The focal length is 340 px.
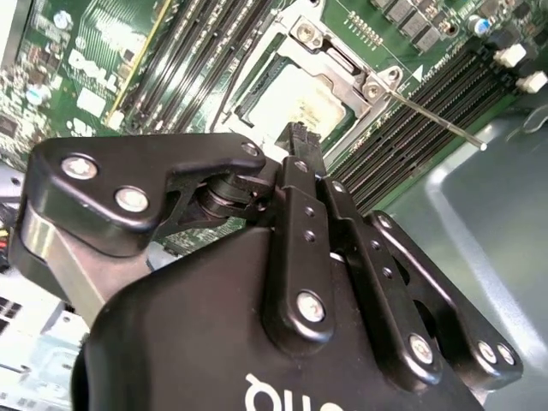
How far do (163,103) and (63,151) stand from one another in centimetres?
12.6

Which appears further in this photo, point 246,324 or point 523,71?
point 523,71

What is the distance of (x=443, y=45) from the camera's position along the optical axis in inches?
6.78

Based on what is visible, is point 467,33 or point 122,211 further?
point 467,33

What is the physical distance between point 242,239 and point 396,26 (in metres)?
0.14

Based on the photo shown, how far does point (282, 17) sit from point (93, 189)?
0.14 metres

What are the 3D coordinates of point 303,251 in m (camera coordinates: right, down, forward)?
(0.008, 0.011, 0.082)

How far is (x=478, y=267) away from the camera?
0.16 metres

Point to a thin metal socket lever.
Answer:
(431, 116)

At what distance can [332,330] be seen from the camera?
0.07 metres

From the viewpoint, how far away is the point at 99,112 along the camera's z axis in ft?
0.65

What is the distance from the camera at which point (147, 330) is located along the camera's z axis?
0.06m

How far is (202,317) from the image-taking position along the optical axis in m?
0.06

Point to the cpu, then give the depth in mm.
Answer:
[286, 103], 184 mm

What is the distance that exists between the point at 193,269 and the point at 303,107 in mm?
136

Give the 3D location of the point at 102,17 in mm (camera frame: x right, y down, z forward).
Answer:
(-85, -94, 168)

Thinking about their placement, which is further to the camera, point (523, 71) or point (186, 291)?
point (523, 71)

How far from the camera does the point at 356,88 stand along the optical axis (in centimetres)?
18.4

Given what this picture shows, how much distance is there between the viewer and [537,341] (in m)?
0.13
